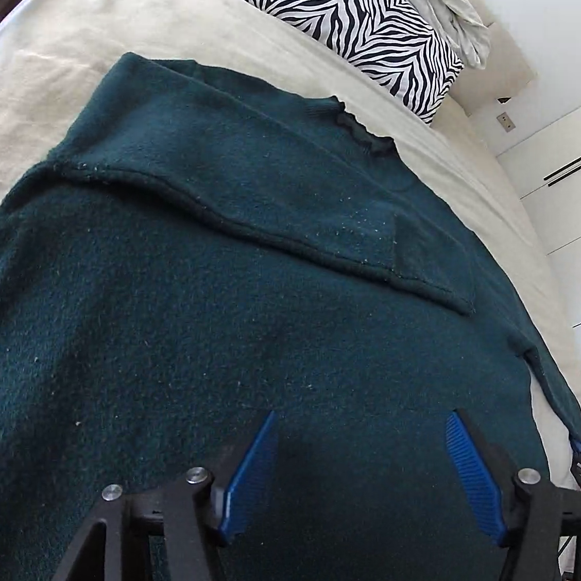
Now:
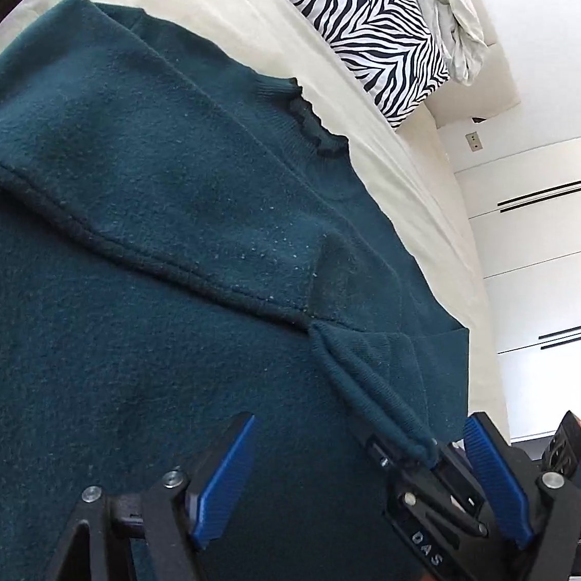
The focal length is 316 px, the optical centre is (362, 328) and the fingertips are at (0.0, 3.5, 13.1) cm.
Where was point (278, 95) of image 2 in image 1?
[326, 112]
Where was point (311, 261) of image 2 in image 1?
[390, 233]
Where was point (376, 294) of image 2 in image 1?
[448, 261]
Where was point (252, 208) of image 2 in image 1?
[334, 199]
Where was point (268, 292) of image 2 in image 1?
[362, 257]
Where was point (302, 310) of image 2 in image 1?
[391, 270]
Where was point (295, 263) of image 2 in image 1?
[378, 235]
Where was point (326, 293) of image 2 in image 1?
[406, 259]
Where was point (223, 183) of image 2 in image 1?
[308, 182]
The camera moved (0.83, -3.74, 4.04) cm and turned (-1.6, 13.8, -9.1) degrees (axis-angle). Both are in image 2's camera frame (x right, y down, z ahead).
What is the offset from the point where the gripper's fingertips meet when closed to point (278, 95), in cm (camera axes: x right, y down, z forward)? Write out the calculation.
Match in image 1: (326, 112)
Lens distortion: too large to triangulate
Depth by eye: about 20.1 cm
Right of the camera: about -6.9 cm
Down from the camera: about -19.2 cm
From the fingertips = (right, down, depth) - fingertips = (-6.9, -19.2, 20.1) - (0.0, 3.5, 13.1) = (-6.9, -22.7, 7.0) cm
Is that point where the fingertips would close? no
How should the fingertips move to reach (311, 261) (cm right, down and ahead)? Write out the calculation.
Match in image 1: (390, 233)
Lens distortion: small
With the camera's turn undone = (390, 233) rotated by (1.6, -13.8, 9.1) degrees = (329, 223)
Parallax in y = 223 - 261 = -38 px
Pixels from centre = 223 - 328 = -105 px
Depth = (focal length * move down - pixels from centre * move ahead) / parallax = (316 * (-3.74) - (-105) * 4.04) / (-38) = (-1181.84 - (-424.2)) / (-38) = -757.64 / (-38) = 19.9 cm
Right of the camera = (x - centre x) * depth / focal length = (311 - 362) * 19.9 / 316 = -3.2 cm
Down from the camera = (y - centre y) * depth / focal length = (261 - 328) * 19.9 / 316 = -4.2 cm
From the fingertips = (right, down, depth) - fingertips = (-3.2, -4.2, 19.9) - (0.0, 3.5, 13.1) = (-3.2, -7.7, 6.8) cm
Is that point where the fingertips would close? no
